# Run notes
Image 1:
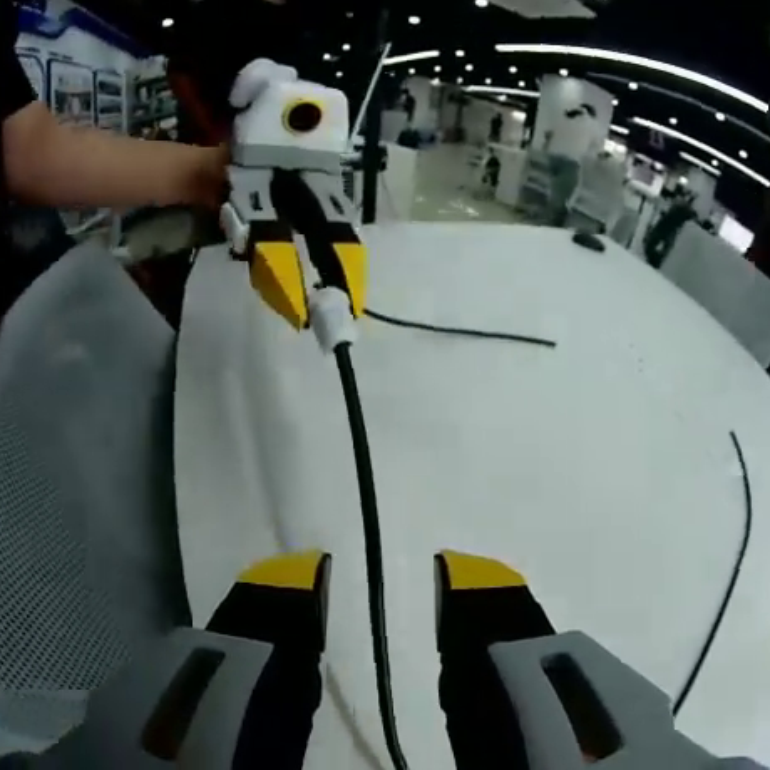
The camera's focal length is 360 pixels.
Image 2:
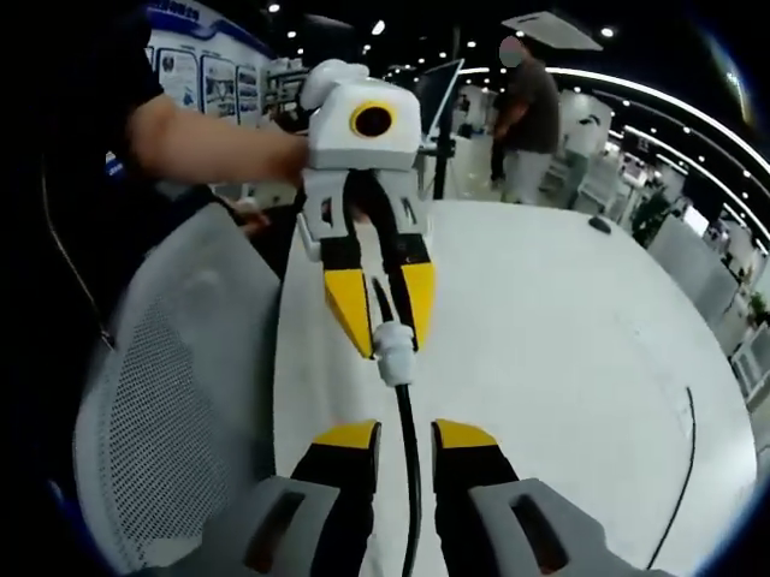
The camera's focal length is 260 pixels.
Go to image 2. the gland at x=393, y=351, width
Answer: 1.9 cm.
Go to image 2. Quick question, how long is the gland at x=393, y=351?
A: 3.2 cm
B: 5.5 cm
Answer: A: 3.2 cm
